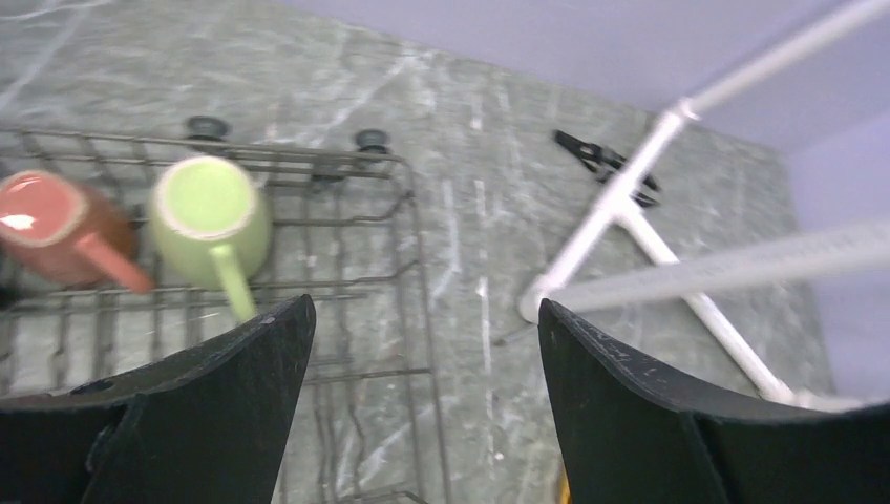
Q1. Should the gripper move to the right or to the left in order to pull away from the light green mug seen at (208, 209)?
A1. right

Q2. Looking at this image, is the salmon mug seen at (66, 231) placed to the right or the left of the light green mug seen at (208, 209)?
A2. left

